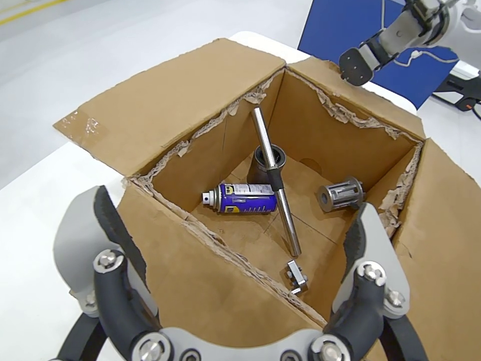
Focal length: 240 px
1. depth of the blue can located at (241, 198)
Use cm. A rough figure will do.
35 centimeters.
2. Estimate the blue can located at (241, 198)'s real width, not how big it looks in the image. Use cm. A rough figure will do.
5 centimeters.
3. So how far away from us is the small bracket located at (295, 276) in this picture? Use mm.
324 millimeters.
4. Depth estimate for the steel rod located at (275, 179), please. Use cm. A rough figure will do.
35 centimeters.
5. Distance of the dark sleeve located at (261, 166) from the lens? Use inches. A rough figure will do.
14 inches.
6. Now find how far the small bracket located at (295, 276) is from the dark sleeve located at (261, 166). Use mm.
164 millimeters.
